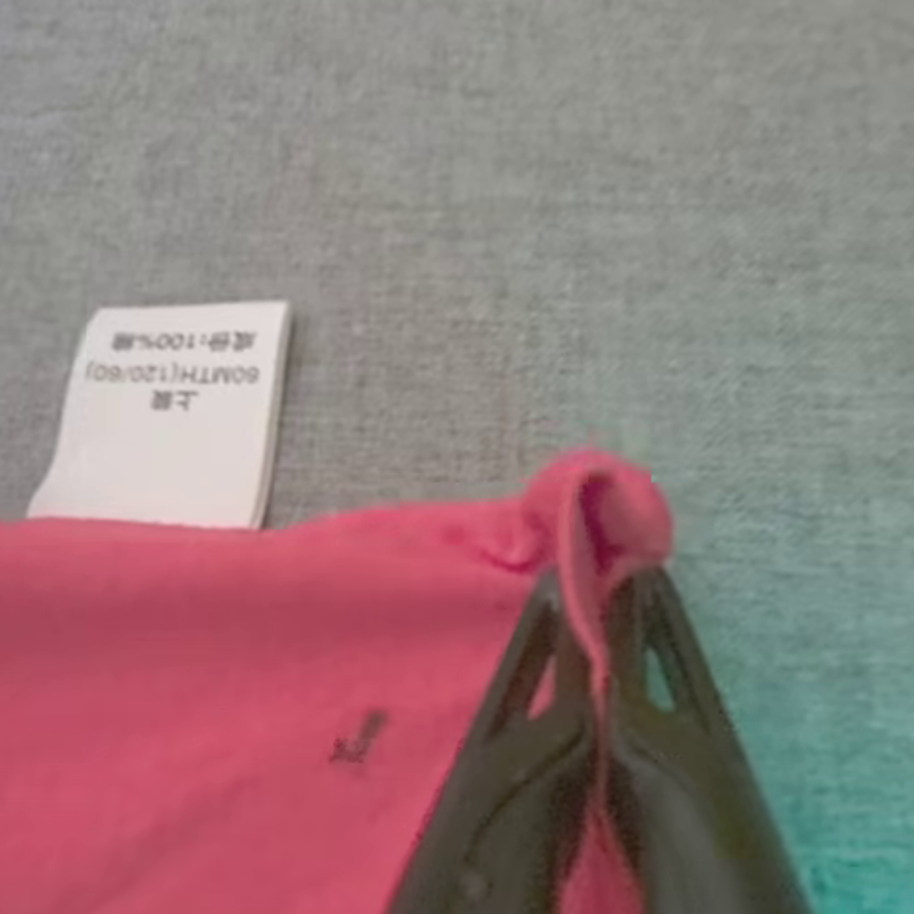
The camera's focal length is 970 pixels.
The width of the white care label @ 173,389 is 2.7 cm.
